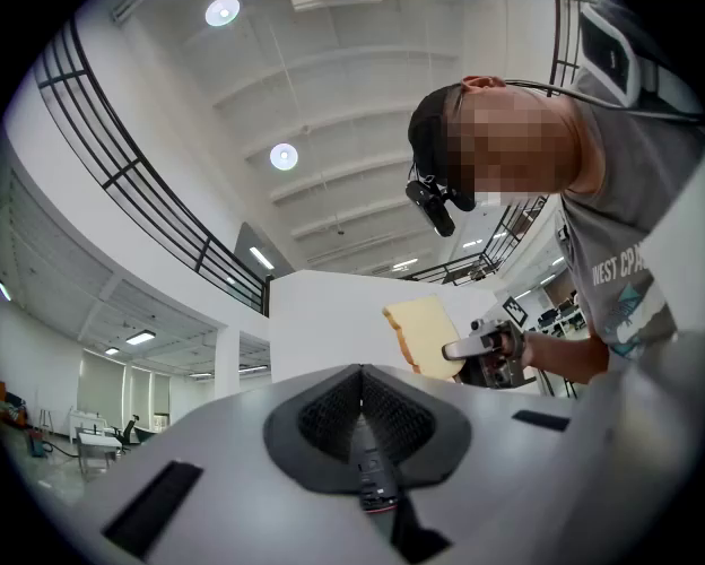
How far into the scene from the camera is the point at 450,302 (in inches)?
102.19

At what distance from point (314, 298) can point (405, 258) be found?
19.741 feet

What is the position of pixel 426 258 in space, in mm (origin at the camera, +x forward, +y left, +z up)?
(8067, -3697, 1221)

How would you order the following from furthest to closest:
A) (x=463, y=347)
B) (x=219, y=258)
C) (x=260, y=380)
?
(x=260, y=380) → (x=219, y=258) → (x=463, y=347)

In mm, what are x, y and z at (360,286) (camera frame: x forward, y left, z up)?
(3025, -151, -71)

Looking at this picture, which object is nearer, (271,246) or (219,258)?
(219,258)

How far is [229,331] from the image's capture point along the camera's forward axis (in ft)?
6.36

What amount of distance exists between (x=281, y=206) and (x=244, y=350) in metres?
4.12

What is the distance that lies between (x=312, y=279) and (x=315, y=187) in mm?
2973

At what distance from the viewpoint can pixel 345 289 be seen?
3041 mm

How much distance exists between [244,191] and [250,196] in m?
0.23

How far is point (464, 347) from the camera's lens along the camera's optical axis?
0.23 m

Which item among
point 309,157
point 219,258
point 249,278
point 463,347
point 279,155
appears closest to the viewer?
point 463,347

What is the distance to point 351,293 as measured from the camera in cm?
298.1

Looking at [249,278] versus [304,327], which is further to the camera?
[249,278]

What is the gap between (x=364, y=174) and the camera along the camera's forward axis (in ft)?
14.86

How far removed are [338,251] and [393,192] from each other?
115.45 inches

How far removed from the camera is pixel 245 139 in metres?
2.75

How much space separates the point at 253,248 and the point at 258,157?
2583mm

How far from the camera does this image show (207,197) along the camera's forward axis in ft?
7.34

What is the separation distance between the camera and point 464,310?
2.49 metres

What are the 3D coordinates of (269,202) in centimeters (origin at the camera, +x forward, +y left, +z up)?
(426.8, 233.2, 223.8)

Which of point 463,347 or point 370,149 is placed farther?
point 370,149
